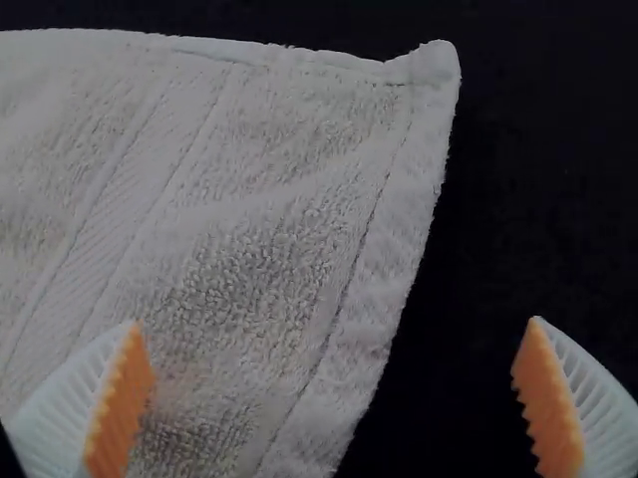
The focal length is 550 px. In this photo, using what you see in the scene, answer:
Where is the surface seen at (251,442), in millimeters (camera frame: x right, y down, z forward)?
(-17, 43, 116)

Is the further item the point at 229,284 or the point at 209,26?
the point at 209,26

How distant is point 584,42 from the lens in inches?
6.55

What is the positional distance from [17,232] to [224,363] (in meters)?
0.09

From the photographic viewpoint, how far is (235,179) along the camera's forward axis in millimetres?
148

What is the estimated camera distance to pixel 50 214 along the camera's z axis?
0.497ft

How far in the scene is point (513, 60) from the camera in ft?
0.54

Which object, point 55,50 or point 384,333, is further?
point 55,50

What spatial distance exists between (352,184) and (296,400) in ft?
0.19

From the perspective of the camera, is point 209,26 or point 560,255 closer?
point 560,255

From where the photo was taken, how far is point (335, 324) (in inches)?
4.99

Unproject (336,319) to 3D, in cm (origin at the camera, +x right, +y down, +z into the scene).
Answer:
(0.2, 1.6, 12.7)

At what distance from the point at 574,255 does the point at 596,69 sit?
0.08 meters

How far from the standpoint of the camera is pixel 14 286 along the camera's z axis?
14.2 centimetres

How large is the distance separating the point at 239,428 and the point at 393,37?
0.13m

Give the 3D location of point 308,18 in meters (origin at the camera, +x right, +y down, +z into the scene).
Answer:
(-0.006, -0.082, 0.179)

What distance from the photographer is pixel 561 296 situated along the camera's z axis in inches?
4.99

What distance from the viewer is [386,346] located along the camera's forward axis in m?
0.12

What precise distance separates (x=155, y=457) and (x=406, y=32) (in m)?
0.15

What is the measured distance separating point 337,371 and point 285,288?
25 millimetres

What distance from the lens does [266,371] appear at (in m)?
0.12
